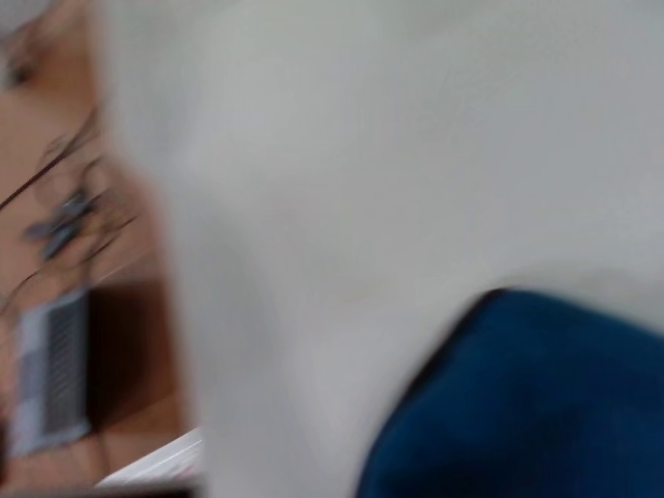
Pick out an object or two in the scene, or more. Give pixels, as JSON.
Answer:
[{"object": "cloth", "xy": [529, 398]}]

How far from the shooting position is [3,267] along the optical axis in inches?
21.47
